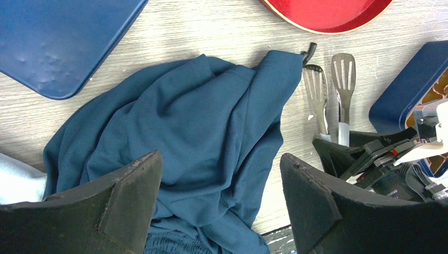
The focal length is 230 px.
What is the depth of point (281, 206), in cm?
38.9
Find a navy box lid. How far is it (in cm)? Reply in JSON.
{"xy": [61, 35], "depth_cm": 22.6}
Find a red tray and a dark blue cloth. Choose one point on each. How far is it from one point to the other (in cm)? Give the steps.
Red tray: at (325, 17), depth: about 32.3 cm
Dark blue cloth: at (195, 108), depth: about 25.4 cm
Offset in the image plane: about 22.4 cm
Depth offset = 32.3 - 25.4 = 6.9 cm
Straight-line distance = sqrt(offset in the image plane^2 + depth offset^2) = sqrt(22.4^2 + 6.9^2) = 23.4 cm
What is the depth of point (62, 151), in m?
0.23
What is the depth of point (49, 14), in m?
0.22
